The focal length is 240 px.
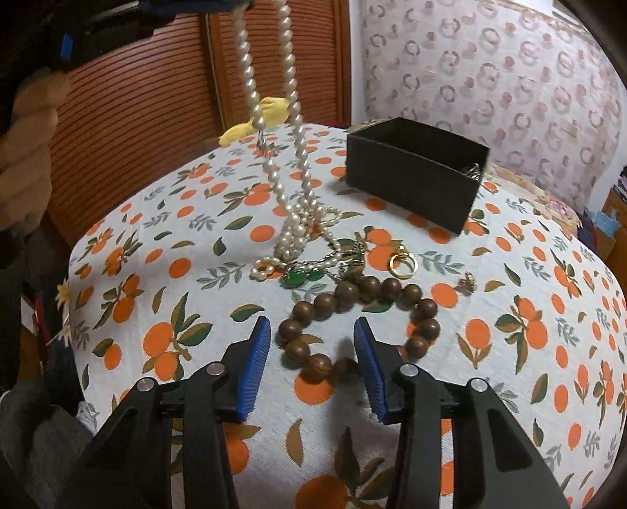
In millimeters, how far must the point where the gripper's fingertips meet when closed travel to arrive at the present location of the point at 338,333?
17

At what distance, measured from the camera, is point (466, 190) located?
0.512ft

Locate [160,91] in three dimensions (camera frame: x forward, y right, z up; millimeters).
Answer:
(506, -488, 557)

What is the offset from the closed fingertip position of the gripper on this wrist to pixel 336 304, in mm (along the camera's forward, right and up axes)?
(20, 14, 11)

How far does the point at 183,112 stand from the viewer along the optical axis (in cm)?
61.8

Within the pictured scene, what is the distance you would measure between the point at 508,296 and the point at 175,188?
0.386m

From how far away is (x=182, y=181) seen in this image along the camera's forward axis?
29.2 cm

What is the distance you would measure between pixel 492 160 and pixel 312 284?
2.114 m

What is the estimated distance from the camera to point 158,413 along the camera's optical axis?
5.6cm

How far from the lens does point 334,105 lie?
3.618 feet

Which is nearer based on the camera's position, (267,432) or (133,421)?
(133,421)

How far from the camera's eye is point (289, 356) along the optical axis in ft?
0.404

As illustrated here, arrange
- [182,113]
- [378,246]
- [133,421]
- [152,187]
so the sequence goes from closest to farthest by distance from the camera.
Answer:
[133,421], [378,246], [152,187], [182,113]

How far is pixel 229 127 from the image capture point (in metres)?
0.749

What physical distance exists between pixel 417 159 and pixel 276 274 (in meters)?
0.146

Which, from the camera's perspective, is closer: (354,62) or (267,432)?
(267,432)

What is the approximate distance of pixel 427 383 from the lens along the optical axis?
0.066 m

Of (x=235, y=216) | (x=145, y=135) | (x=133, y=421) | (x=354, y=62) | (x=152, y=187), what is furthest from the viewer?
(x=354, y=62)

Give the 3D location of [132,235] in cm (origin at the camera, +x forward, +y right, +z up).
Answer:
(21.6, -20.3, 3.2)

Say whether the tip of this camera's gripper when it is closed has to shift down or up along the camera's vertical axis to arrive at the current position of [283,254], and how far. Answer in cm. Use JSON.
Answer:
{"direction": "up", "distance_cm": 4.4}

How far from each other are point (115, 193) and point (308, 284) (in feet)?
2.606

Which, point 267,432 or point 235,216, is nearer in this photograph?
point 267,432

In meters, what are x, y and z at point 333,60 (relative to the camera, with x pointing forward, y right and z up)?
(0.911, 0.111, 1.048)

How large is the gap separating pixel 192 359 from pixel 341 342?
3.62 inches

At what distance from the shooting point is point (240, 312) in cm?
15.0

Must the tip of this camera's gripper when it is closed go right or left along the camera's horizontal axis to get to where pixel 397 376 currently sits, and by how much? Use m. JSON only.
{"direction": "right", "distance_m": 0.028}

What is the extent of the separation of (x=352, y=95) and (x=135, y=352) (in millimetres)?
2470
